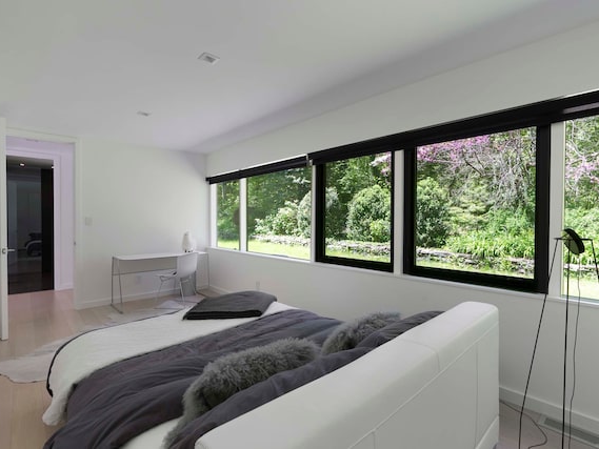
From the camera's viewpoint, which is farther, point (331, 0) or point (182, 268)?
point (182, 268)

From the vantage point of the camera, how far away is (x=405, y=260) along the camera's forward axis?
2770 mm

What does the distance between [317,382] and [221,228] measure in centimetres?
485

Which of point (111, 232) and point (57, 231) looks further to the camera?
point (57, 231)

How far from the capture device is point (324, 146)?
3381mm

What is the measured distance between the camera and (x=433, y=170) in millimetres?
2648

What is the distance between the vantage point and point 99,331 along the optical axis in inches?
80.9

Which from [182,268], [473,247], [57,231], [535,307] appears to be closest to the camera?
[535,307]

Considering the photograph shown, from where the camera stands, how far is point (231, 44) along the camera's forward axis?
7.12 feet

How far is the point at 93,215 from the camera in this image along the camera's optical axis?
4594 mm

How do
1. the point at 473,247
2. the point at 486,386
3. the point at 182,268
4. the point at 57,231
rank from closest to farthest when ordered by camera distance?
the point at 486,386, the point at 473,247, the point at 182,268, the point at 57,231

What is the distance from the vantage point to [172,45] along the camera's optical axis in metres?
2.17

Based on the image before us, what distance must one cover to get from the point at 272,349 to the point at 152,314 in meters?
3.36

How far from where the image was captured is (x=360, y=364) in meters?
1.03

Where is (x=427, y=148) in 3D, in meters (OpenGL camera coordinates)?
(1.07, 0.63, -2.68)

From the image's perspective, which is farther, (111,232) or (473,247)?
(111,232)

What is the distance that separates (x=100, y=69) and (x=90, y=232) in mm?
2807

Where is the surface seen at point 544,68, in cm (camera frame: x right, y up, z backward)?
(149, 95, -195)

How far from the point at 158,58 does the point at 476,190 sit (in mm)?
2523

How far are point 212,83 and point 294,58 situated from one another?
0.82m

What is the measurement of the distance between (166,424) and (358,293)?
7.10ft

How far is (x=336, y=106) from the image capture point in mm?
3180

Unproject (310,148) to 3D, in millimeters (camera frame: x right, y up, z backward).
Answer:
(116, 831, -3553)
